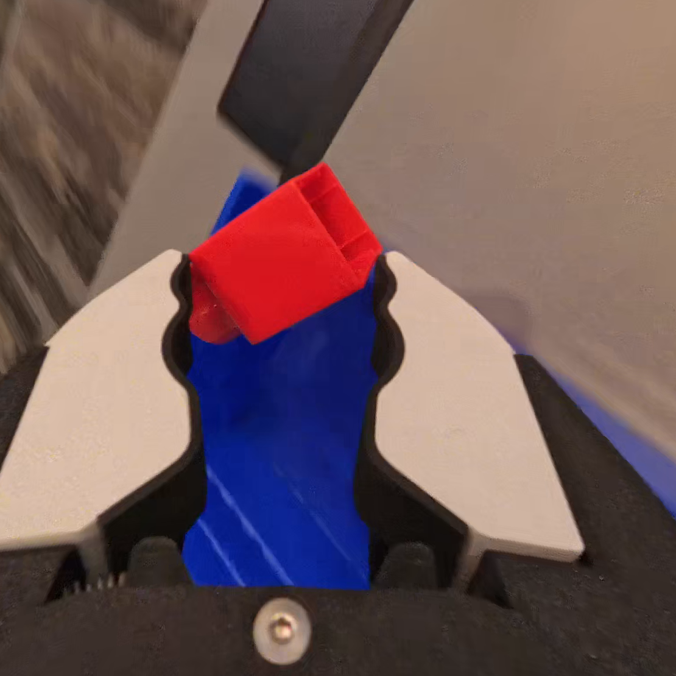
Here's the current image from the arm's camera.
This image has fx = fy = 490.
The camera depth at the spot at (668, 57) is 0.2 metres.
Measured from the camera, the spot at (645, 103) is 0.2 metres away.
Between the spot at (150, 368) and the spot at (199, 7), the one more in the foreground is the spot at (150, 368).
